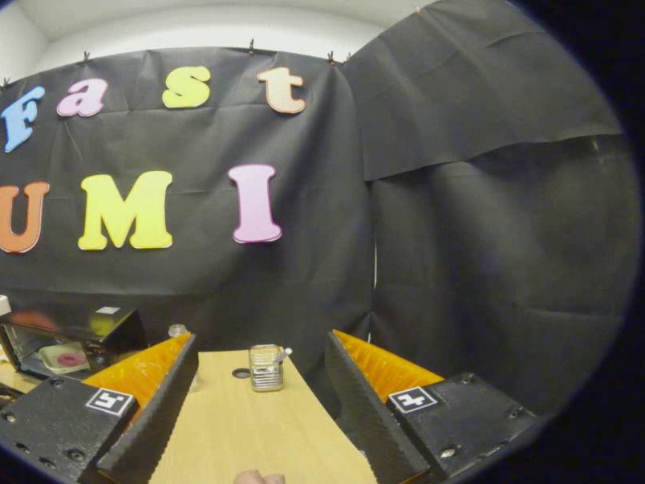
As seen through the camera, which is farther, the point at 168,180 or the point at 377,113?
the point at 377,113

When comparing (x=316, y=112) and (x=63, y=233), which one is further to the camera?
(x=316, y=112)

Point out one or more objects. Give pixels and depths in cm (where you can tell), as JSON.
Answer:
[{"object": "table", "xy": [238, 432], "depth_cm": 33.8}, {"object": "wire holder", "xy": [265, 368]}, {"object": "oven", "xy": [66, 344]}]

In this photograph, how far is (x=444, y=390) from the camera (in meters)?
0.077

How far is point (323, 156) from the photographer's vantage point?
38.06 inches

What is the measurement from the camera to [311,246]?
3.065 ft

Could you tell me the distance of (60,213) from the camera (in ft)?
1.756

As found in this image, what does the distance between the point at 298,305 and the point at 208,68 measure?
115.9 centimetres

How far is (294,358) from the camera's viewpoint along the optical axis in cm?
89.3

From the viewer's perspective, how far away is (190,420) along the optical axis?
1.113 feet

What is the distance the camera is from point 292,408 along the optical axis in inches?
17.53

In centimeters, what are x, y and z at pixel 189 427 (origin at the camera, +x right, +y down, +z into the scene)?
(-21.4, 40.6, 31.9)

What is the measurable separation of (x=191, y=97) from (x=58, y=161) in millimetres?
596

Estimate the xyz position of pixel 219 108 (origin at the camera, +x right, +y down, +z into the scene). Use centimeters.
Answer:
(-36.3, -58.7, 81.4)

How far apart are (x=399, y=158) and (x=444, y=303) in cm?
56.5

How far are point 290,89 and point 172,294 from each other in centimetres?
103.4

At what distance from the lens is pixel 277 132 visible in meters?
0.899

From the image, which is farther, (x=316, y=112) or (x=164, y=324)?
(x=316, y=112)
